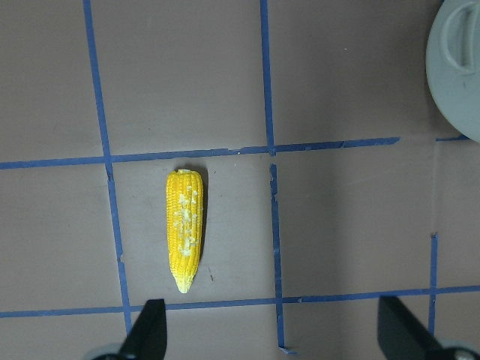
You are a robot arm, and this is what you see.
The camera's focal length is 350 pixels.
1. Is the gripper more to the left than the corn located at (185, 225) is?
Nope
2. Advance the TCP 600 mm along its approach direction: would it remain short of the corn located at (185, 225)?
Nope
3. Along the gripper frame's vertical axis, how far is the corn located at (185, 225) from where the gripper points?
38 mm down
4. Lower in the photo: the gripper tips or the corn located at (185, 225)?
The gripper tips
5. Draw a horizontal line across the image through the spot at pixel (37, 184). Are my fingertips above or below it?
Below
